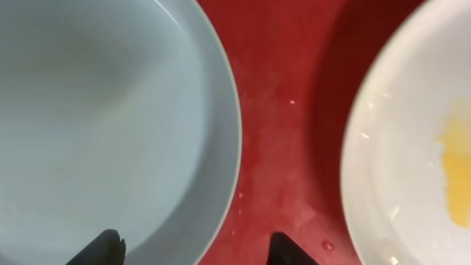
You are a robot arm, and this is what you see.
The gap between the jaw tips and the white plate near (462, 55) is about 15 centimetres.
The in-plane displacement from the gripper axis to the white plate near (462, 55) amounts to 12 centimetres to the right and 3 centimetres up.
